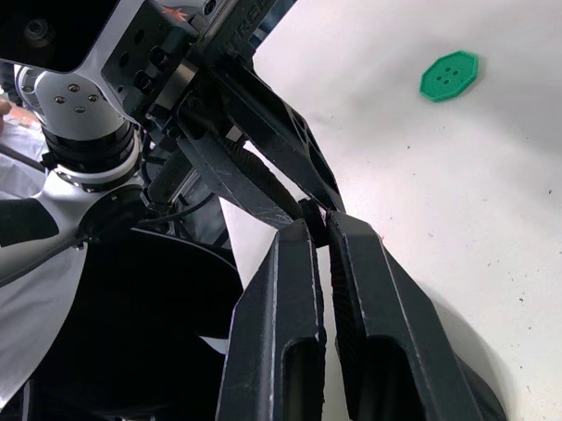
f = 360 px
Can you tell how far the green disc located at (x=449, y=76) is from the camera? [centimeters]
29.0 cm
Need the camera-distance difference: the spot at pixel (x=140, y=149) minus the spot at pixel (x=25, y=30). [centimeters]
18.9 cm
The spot at pixel (x=6, y=246) closer than 50 cm to the lens?
Yes
Can you see whether the spot at pixel (x=529, y=261) or the spot at pixel (x=190, y=15) is farther from the camera?
The spot at pixel (x=529, y=261)
If I'm looking through this camera, how far away is the spot at pixel (x=521, y=87)? [centimeters]
24.8 cm
how far is it the green disc located at (x=449, y=76) to the spot at pixel (x=190, y=15)
[centimeters]
23.9 cm
Report the point-to-point distance between the spot at pixel (x=6, y=246) and the spot at pixel (x=140, y=149). [centimeters]
11.8 cm
What depth does the camera see the spot at pixel (x=528, y=393) at? [centimeters]
17.6 cm
